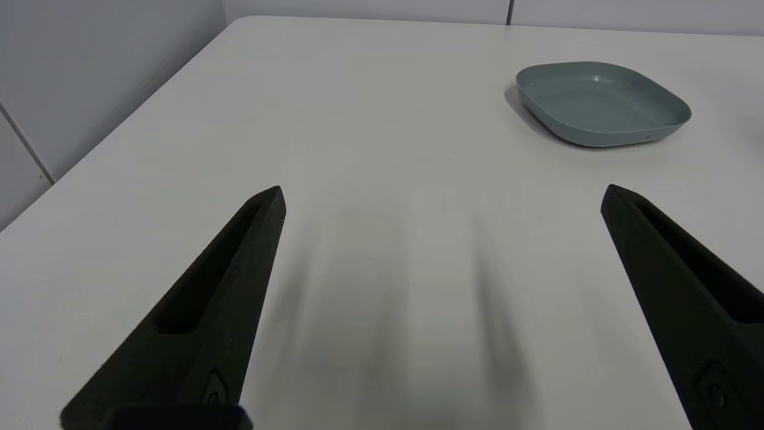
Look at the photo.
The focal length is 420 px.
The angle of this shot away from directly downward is 49 deg.
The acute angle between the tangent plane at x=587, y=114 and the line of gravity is 88 deg.
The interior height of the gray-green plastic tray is 2 centimetres.
